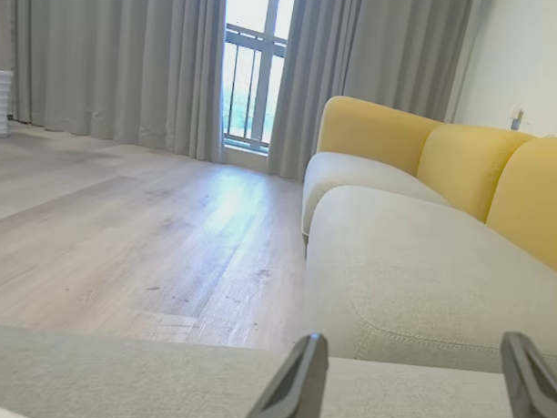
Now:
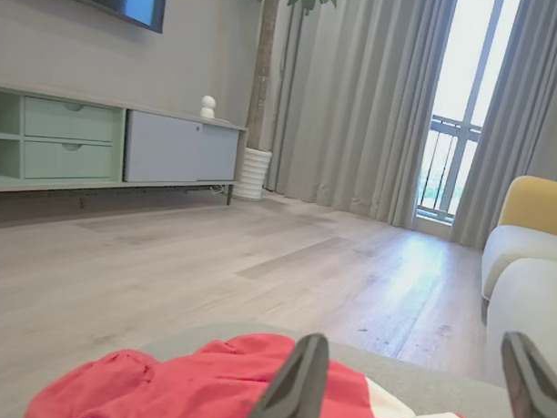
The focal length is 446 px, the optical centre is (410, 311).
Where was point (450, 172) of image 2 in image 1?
[257, 94]
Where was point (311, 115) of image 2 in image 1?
[65, 21]
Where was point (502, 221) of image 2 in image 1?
[320, 148]
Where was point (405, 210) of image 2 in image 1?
[210, 140]
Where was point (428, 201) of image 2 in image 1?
[236, 129]
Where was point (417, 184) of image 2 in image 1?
[220, 108]
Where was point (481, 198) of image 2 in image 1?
[297, 124]
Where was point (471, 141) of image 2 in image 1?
[278, 57]
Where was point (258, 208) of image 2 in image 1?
[4, 145]
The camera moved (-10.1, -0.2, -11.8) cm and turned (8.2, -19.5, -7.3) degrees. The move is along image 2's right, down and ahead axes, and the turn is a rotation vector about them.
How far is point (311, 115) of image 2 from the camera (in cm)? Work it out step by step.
Match in image 1: (65, 21)
Lens distortion: too large to triangulate
Estimated depth ≈ 367.0 cm
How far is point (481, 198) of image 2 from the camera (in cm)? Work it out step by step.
Match in image 1: (297, 124)
Lens distortion: small
Without the rotation = (297, 124) rotated by (-8.2, 19.5, 7.3) degrees = (472, 196)
Disparity in x = 472 - 481 = -9 px, too small to triangulate
Estimated depth ≈ 364.6 cm
